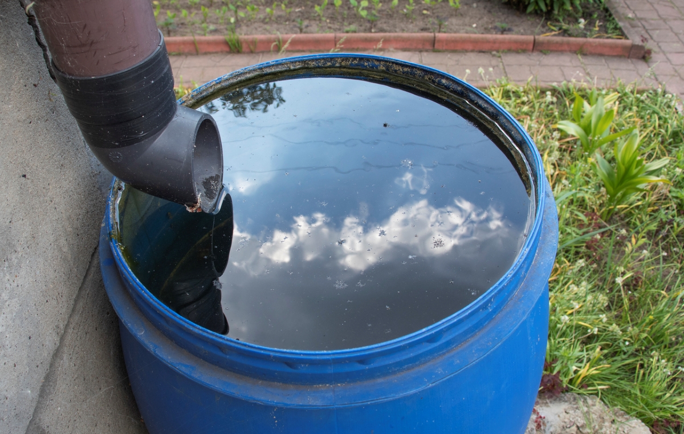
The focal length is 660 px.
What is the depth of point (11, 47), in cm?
77.8
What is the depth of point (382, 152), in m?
0.938
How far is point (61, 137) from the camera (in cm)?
86.1
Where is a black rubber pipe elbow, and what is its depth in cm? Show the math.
Position in the image: (148, 132)
Edges: (52, 65), (222, 198)
Size in pixels = √((222 - 52)² + (198 - 65)²) = 216 px
True size ≈ 24.0 cm
Distance = focal length · true size / size in pixels = 660 · 24.0 / 216 = 73.3 cm
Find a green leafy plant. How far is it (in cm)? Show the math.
Position in the image: (626, 173)
Edges: (603, 216), (638, 132)
Size in pixels = √((638 - 603)² + (216 - 132)²) = 91 px
True size ≈ 18.0 cm
Distance = focal length · true size / size in pixels = 660 · 18.0 / 91 = 130.5 cm
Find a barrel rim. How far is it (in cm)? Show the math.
Position in the image: (375, 351)
Edges: (163, 327), (540, 163)
Size in pixels = √((540 - 163)² + (327 - 163)²) = 411 px
True size ≈ 44.3 cm
Distance = focal length · true size / size in pixels = 660 · 44.3 / 411 = 71.1 cm
